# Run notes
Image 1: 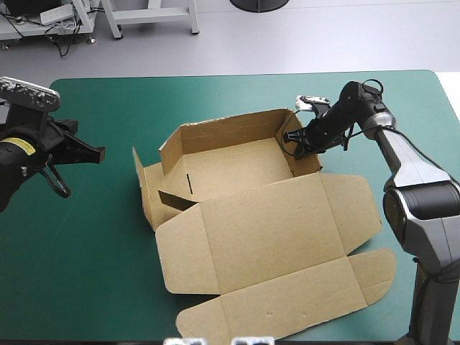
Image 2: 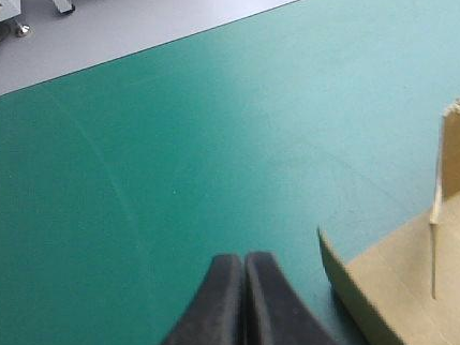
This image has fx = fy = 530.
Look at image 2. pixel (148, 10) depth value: 216.3 centimeters
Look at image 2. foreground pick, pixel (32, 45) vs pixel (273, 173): pixel (273, 173)
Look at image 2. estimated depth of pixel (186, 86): 60.6 centimeters
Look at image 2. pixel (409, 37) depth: 56.7 centimeters
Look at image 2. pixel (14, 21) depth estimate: 230.8 centimeters
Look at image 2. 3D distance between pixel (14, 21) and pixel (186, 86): 199.7 centimeters
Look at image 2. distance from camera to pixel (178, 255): 48.5 centimeters
